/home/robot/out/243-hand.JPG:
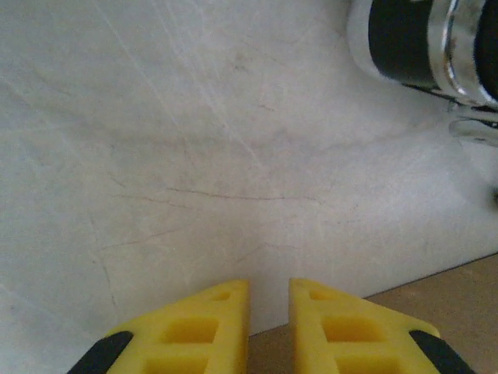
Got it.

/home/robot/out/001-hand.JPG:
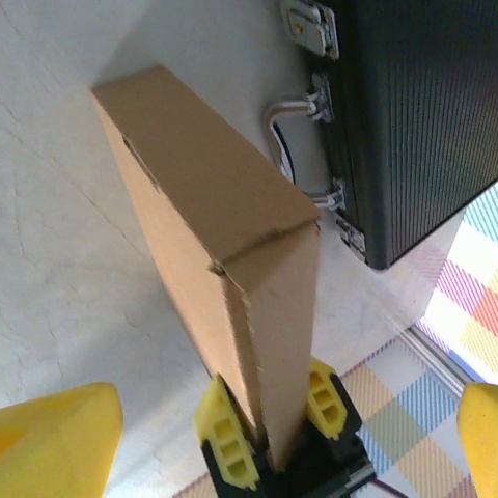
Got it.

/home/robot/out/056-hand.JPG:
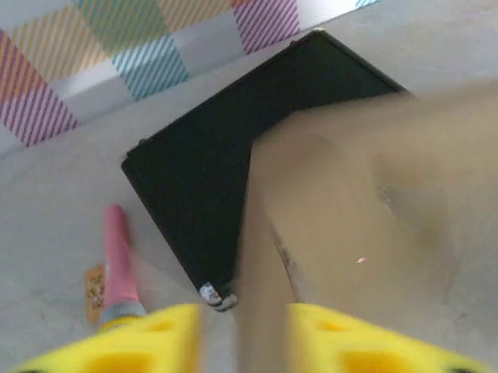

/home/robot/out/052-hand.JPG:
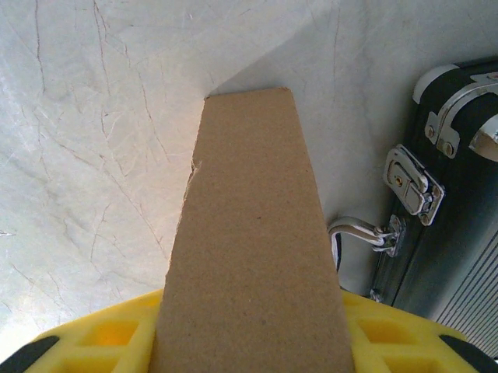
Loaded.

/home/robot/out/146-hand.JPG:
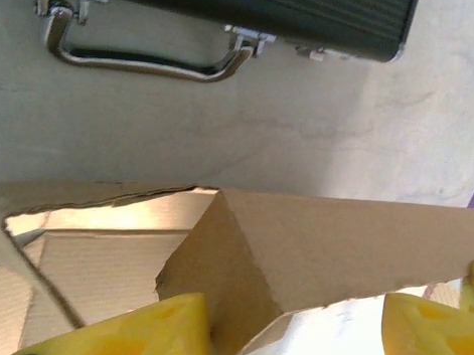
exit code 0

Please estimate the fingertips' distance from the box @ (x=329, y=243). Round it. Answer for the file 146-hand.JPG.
Approximately 0.03 m.
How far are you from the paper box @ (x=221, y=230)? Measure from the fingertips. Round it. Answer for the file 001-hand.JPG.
Approximately 0.06 m.
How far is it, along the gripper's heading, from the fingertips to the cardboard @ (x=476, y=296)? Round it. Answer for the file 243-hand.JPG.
Approximately 0.03 m.
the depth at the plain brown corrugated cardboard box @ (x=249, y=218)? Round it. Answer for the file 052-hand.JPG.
Approximately 0.08 m.
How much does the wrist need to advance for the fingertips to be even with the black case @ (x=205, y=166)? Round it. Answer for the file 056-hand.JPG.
Approximately 0.33 m.
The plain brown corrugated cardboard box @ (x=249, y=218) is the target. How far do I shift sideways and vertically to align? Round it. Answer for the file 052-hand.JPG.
Right: 0.00 m / up: 0.03 m.
